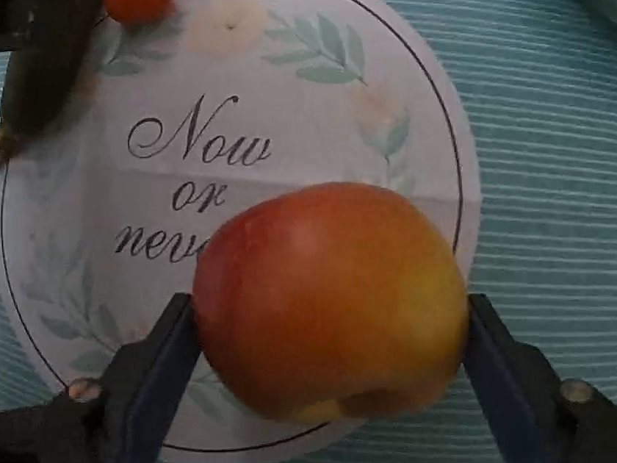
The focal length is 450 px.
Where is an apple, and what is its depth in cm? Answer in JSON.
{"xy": [329, 298], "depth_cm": 8.8}
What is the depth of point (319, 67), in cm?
16.4
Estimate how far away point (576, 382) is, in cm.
7.3
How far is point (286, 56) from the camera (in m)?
0.167
